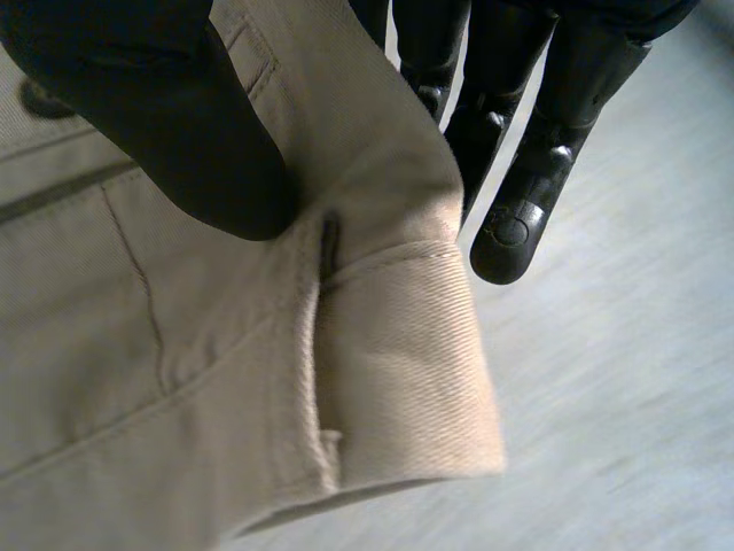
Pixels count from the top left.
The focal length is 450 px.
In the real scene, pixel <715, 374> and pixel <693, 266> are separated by 12.9 cm, point to point.
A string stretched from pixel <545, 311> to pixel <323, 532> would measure 35.3 cm.
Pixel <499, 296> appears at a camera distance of 54.7 cm.
